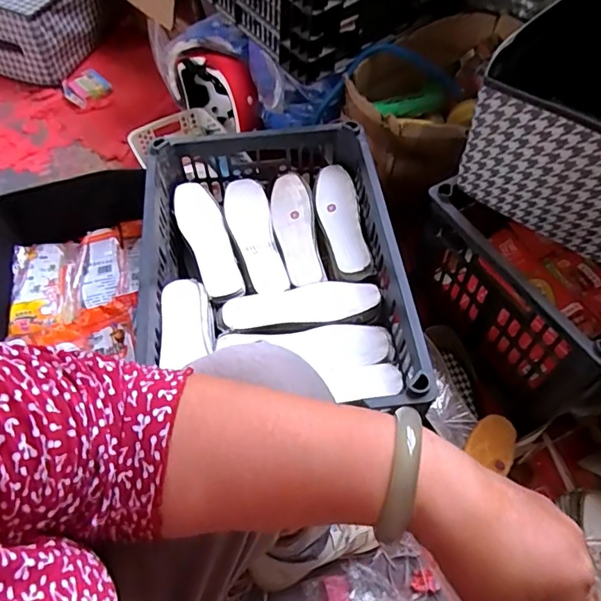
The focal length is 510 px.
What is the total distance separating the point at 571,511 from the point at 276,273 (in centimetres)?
55.9

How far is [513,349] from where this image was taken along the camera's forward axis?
0.772m

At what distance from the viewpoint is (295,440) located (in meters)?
0.285

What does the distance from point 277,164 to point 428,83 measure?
41.5 cm

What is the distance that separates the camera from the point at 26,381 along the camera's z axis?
256mm

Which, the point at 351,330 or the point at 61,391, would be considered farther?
the point at 351,330

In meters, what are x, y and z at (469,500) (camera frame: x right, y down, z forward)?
(0.087, 0.103, 0.262)

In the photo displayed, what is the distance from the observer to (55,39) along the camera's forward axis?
4.564ft

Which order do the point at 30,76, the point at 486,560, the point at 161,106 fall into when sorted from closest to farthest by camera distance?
the point at 486,560, the point at 161,106, the point at 30,76

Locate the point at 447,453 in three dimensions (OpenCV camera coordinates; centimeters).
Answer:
(8.1, 8.4, 28.1)

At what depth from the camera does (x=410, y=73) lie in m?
1.025

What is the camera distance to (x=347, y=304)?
72.9 cm

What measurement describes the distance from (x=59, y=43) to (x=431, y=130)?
1.135m

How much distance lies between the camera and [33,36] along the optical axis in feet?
4.448

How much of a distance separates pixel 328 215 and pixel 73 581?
66.9 centimetres

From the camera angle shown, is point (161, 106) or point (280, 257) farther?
point (161, 106)

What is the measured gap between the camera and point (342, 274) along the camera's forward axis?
2.526 ft

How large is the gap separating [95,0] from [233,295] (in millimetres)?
1133

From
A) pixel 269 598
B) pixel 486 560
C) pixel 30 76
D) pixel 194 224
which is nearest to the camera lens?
pixel 486 560

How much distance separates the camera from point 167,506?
28.7 centimetres

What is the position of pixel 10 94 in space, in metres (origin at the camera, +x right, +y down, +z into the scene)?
(-0.811, -0.578, 1.432)

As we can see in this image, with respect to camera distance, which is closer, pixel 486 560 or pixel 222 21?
pixel 486 560

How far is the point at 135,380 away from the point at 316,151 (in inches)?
25.32
